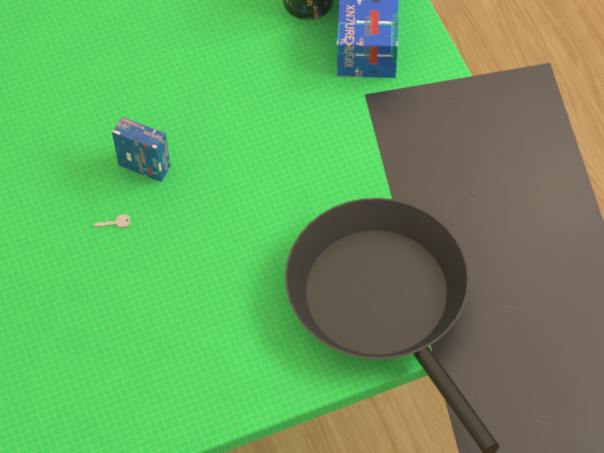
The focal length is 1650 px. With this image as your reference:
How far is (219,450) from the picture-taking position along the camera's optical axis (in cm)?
209.6

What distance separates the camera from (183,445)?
208.3cm

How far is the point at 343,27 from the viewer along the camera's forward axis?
2318 millimetres

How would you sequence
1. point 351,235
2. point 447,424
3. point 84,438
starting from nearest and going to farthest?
point 84,438 → point 351,235 → point 447,424

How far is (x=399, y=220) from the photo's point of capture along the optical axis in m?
2.220

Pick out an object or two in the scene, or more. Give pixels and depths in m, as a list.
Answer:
- key (118, 222): 2.247 m
- box (141, 149): 2.228 m

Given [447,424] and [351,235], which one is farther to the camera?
[447,424]

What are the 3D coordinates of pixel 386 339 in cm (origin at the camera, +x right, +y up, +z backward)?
(11.0, -14.7, -215.0)

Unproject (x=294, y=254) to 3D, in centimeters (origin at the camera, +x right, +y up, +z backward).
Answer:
(-0.9, -3.7, -217.6)

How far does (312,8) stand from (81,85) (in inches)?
13.81

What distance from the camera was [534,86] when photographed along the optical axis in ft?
7.725

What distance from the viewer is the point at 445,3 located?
3.191m

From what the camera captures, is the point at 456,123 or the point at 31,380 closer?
the point at 31,380

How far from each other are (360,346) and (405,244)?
0.544 feet

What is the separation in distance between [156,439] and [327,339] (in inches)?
9.96

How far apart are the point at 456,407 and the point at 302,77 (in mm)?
580

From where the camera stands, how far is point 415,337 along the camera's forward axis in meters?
2.150

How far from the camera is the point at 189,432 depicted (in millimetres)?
2092
